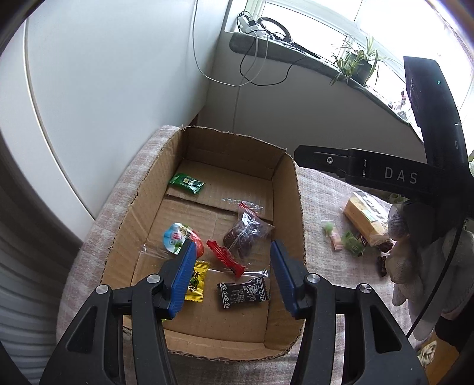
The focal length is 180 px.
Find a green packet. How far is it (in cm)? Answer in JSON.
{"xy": [187, 183], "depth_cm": 24.2}
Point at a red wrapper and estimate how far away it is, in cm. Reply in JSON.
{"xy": [225, 258], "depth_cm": 19.0}
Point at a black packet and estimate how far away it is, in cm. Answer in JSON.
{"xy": [244, 293], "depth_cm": 16.8}
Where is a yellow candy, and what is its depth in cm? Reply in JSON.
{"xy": [197, 281], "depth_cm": 16.5}
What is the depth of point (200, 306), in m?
0.161
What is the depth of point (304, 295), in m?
0.064
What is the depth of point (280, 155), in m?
0.260
